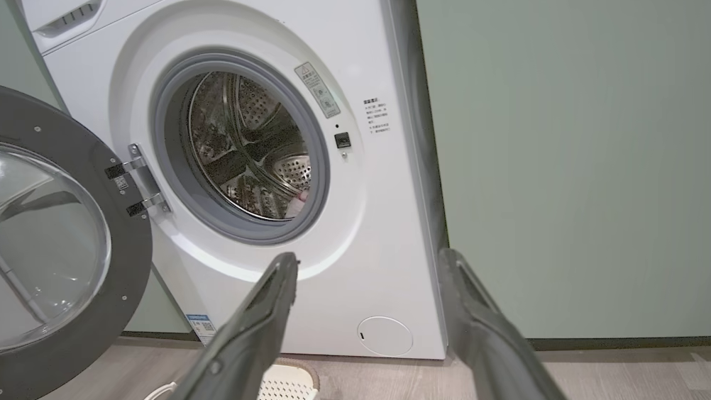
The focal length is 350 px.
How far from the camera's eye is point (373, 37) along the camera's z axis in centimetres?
43.7

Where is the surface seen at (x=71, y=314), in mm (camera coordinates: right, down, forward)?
(-445, 180, 534)

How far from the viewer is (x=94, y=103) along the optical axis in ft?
1.973

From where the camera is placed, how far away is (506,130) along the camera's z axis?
1.480ft

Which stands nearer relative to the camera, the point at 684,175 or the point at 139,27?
the point at 684,175

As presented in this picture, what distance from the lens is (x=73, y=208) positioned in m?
0.546

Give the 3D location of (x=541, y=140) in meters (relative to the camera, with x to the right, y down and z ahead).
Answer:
(0.245, -0.078, 0.445)

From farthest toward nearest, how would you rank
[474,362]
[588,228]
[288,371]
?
[288,371], [588,228], [474,362]

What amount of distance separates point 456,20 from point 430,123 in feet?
0.437

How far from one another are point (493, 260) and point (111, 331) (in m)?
0.653

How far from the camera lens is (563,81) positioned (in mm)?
411

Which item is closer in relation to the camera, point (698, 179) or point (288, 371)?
point (698, 179)

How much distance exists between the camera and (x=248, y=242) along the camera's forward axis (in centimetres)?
67.7

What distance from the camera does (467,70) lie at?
16.98 inches

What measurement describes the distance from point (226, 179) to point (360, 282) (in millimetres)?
332

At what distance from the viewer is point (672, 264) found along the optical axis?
1.552 feet

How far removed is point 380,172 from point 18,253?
535 millimetres

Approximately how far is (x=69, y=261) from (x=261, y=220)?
305 millimetres

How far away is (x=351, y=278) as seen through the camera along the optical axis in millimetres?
623

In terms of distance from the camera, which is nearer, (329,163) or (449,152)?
(449,152)

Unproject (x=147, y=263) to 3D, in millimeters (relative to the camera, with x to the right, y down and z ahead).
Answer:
(-392, 120, 652)

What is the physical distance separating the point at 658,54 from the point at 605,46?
0.196 ft

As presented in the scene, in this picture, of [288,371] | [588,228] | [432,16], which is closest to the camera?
[432,16]
